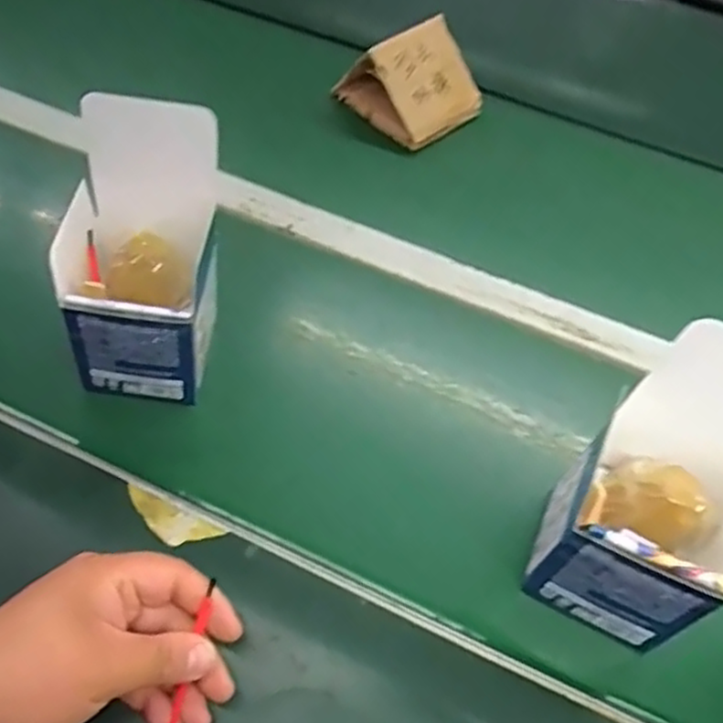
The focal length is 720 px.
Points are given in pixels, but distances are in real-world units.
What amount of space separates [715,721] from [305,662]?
30.0 centimetres

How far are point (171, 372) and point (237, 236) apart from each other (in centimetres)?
15.8

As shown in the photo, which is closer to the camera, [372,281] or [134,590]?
[134,590]

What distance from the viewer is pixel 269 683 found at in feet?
1.339

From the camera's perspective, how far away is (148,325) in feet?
1.411

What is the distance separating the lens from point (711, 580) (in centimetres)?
37.6

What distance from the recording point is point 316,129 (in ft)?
3.161

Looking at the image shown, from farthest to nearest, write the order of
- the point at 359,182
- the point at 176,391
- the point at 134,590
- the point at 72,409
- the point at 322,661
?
the point at 359,182 → the point at 72,409 → the point at 176,391 → the point at 322,661 → the point at 134,590

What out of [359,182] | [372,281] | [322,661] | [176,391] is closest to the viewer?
[322,661]

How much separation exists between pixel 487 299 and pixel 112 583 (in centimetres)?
37.8

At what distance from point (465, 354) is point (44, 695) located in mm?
432

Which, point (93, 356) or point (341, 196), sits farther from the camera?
point (341, 196)

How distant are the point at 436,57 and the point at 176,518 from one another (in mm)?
510

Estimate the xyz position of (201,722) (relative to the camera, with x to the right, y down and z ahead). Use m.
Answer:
(-0.082, 0.185, 0.367)

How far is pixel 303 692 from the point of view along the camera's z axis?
40.7 cm

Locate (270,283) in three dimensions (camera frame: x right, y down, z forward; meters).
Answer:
(-0.083, -0.071, 0.645)

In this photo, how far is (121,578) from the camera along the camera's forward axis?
35.6 centimetres

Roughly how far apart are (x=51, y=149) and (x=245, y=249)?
21.6cm

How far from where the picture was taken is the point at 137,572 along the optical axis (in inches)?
14.28

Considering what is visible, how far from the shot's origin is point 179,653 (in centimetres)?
35.4

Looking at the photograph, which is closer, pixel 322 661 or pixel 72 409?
pixel 322 661

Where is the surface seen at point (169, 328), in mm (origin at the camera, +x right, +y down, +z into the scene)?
(-118, -20, 432)

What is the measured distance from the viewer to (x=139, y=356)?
1.495 ft
